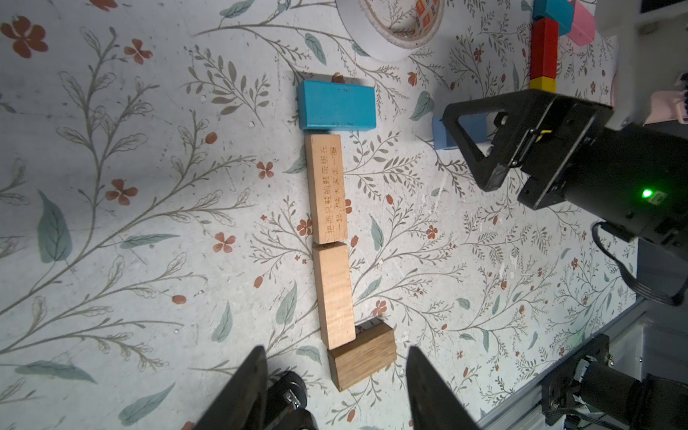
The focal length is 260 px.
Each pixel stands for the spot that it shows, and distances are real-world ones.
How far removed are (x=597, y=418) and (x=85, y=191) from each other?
2.174ft

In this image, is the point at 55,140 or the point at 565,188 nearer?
the point at 55,140

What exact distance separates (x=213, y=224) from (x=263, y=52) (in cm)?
11.3

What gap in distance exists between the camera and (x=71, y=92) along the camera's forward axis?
0.425 ft

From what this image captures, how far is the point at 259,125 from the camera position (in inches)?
6.95

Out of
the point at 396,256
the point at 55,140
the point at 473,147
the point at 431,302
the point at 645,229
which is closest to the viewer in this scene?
the point at 55,140

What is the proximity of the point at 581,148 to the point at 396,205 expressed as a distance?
126 mm

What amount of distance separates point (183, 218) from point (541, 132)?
23.3cm

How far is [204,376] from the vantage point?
17.3 centimetres

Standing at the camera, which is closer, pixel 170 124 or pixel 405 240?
pixel 170 124

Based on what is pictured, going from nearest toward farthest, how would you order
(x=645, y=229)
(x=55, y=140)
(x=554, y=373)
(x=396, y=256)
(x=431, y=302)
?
1. (x=55, y=140)
2. (x=645, y=229)
3. (x=396, y=256)
4. (x=431, y=302)
5. (x=554, y=373)

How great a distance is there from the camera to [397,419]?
26.2cm

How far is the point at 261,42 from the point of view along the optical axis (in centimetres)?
17.2

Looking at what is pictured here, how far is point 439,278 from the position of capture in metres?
0.275

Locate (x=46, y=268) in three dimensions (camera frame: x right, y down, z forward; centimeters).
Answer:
(-15.5, 2.6, 13.1)

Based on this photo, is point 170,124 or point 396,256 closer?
point 170,124

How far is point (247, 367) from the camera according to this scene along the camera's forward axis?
0.268 feet

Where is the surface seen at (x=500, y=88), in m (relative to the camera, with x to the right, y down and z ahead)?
(0.174, -0.132, 0.296)

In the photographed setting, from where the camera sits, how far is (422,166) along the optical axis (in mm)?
250

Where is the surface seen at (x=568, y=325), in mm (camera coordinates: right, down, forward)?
(352, 162, 424)

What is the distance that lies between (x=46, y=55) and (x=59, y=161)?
0.049 metres

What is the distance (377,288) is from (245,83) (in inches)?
7.29

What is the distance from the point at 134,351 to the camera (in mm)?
153
